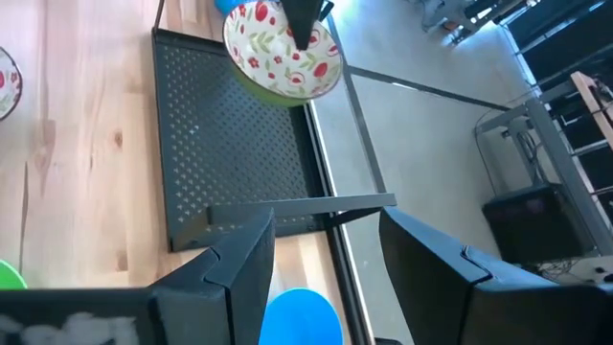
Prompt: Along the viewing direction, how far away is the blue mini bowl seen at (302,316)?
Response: 39.4 cm

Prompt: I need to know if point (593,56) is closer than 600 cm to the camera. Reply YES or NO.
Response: YES

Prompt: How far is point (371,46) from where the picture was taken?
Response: 245.4 cm

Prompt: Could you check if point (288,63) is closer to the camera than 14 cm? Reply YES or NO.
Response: NO

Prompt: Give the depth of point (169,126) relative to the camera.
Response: 41.2 cm

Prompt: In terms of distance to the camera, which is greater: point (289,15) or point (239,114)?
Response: Point (239,114)

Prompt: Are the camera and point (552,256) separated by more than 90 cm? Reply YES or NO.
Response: YES

